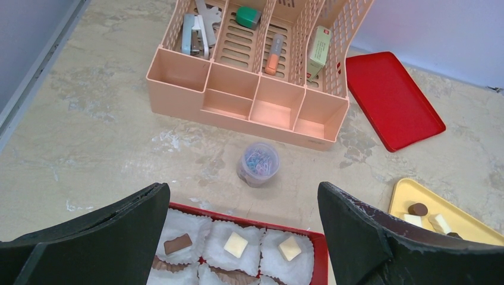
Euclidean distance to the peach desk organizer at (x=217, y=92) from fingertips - 29.0 centimeters
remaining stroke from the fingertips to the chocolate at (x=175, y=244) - 4.8 centimeters
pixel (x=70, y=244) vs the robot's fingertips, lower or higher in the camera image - lower
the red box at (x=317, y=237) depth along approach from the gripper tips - 7.0 centimeters
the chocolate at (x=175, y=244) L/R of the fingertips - left
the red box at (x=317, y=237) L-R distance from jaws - 9.8 centimeters right
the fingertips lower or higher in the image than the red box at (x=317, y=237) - higher
